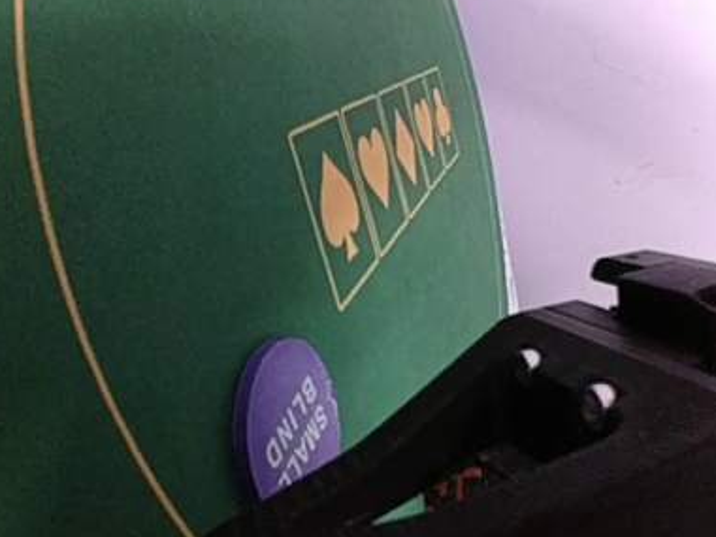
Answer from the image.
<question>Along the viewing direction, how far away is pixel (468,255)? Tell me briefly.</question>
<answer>From the lens, pixel (468,255) is about 0.375 m away.</answer>
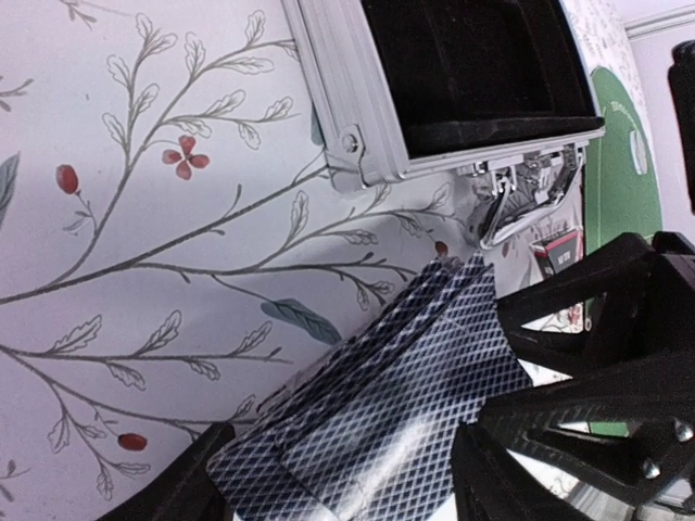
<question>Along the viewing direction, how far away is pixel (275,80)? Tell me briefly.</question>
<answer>From the lens, pixel (275,80) is about 0.107 m away.</answer>
